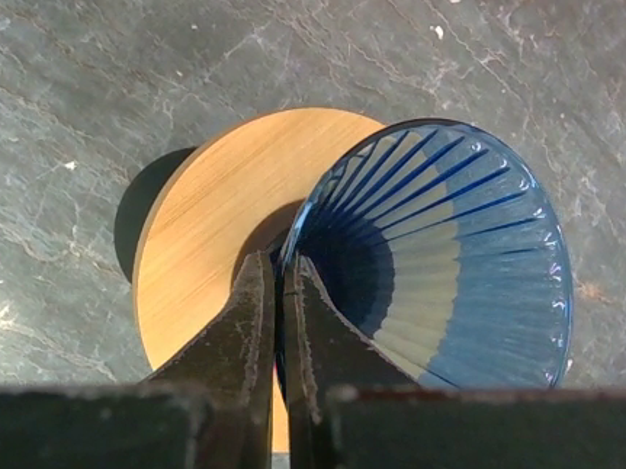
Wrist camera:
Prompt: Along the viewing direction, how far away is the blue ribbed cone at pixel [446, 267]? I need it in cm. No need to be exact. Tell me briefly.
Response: Depth: 19 cm.

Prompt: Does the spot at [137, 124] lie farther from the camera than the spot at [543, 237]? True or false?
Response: true

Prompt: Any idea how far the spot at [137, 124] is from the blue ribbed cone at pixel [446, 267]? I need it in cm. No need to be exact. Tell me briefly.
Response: Roughly 20 cm in a straight line.

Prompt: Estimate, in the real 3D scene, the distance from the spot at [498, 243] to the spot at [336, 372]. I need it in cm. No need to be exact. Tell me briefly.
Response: ~11 cm

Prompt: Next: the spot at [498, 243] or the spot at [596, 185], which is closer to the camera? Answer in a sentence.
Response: The spot at [498, 243] is nearer.

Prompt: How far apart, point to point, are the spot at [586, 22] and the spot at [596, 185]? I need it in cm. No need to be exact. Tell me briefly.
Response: About 12 cm, straight-line.

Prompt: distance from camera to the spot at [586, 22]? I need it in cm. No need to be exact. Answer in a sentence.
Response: That's 44 cm.

